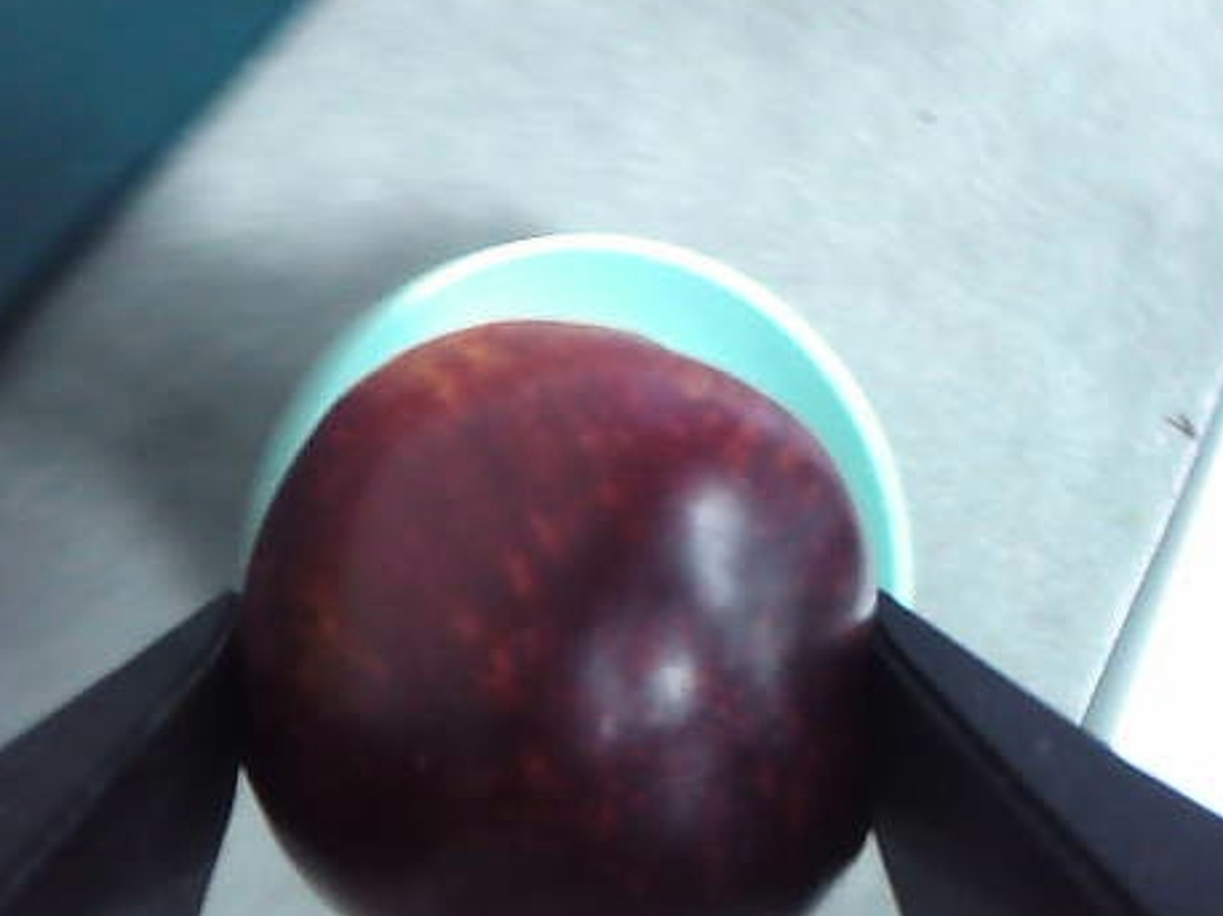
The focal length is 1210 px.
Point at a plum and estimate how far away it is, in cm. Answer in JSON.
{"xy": [559, 652], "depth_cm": 8.9}
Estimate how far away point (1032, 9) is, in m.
0.355
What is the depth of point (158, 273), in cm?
27.5
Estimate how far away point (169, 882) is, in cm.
10.0
